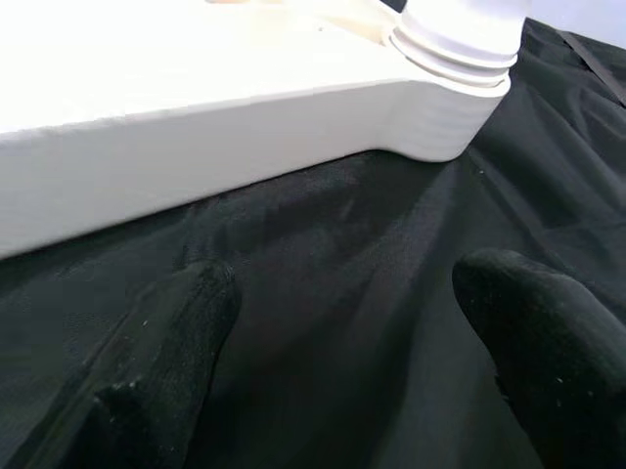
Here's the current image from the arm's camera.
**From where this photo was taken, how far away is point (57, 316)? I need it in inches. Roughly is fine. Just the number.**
4

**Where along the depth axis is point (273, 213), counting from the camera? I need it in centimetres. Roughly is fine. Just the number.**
15

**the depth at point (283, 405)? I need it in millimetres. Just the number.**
100

